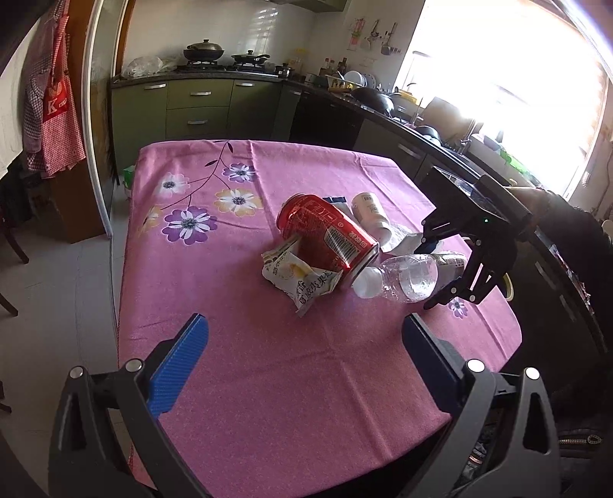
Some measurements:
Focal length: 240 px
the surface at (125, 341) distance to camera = 15.3 centimetres
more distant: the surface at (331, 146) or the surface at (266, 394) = the surface at (331, 146)
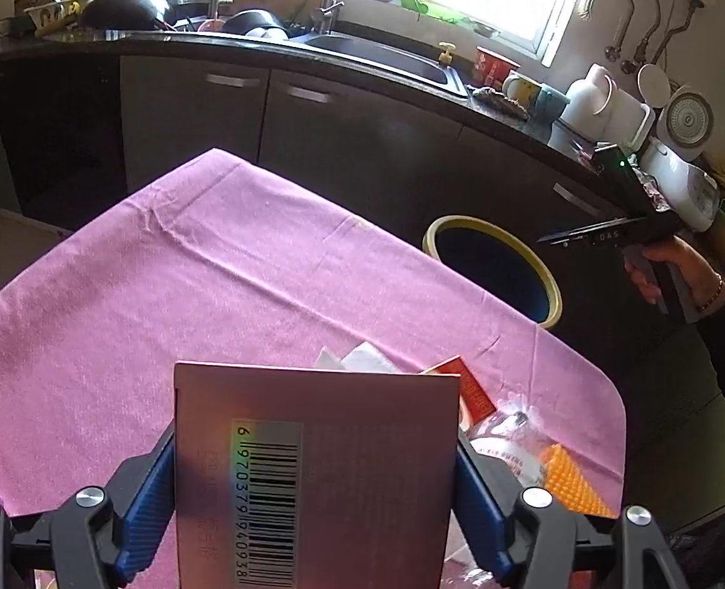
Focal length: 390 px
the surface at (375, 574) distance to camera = 8.3 centimetres
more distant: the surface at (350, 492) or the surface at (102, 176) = the surface at (102, 176)
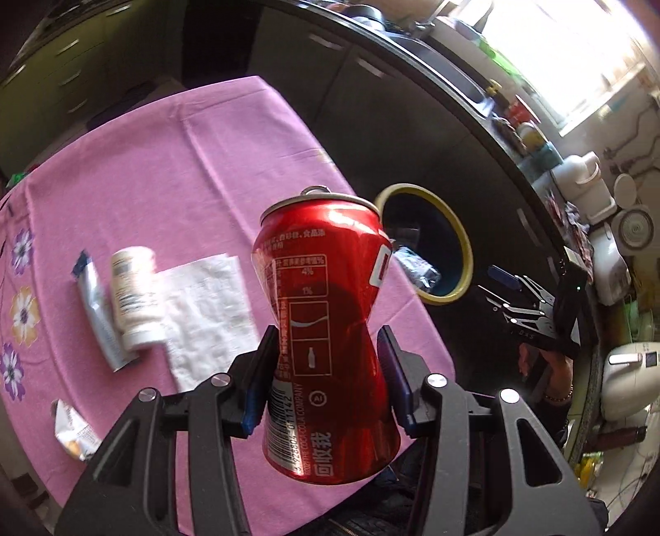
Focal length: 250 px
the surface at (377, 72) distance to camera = 51.1 centimetres
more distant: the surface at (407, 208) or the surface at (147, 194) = the surface at (407, 208)
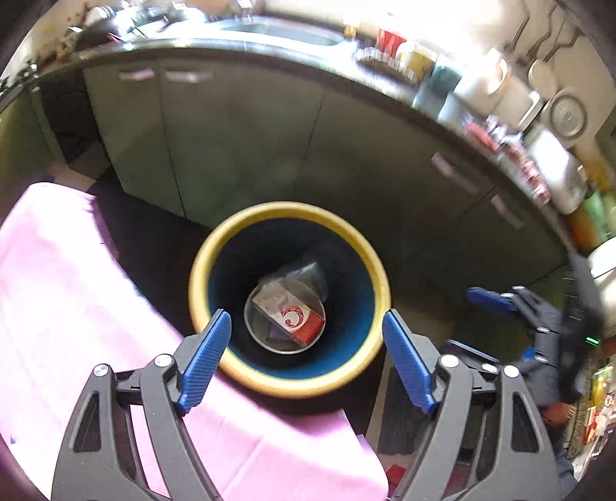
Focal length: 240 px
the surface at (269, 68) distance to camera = 33.7 centimetres
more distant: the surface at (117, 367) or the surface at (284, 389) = the surface at (284, 389)
